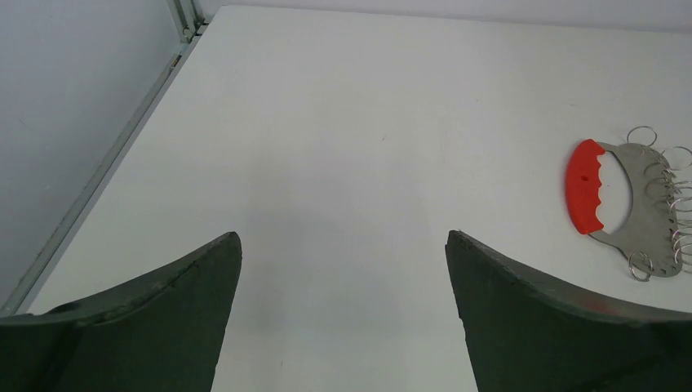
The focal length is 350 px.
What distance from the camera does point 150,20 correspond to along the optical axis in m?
0.436

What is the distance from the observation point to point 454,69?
41.7cm

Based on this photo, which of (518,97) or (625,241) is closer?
(625,241)

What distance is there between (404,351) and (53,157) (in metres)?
0.343

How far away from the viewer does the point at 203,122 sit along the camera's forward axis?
35.3cm

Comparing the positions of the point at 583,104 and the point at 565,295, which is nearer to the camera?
the point at 565,295

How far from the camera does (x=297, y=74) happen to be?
0.405 m

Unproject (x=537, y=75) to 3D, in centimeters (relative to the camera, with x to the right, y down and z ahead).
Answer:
(22.6, -14.5, 41.5)

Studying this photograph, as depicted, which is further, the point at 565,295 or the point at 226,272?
the point at 226,272

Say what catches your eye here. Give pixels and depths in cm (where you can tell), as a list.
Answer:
- metal rail [98, 171]: 35.7 cm
- keyring [628, 203]

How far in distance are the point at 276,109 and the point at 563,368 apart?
342mm

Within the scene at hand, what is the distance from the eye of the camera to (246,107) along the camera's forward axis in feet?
1.209

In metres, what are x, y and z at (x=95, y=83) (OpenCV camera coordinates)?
(-0.259, -0.117, 0.357)

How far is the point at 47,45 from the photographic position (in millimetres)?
302

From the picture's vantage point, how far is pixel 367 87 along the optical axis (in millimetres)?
392

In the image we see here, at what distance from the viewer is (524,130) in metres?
0.355

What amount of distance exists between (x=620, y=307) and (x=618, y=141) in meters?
0.358
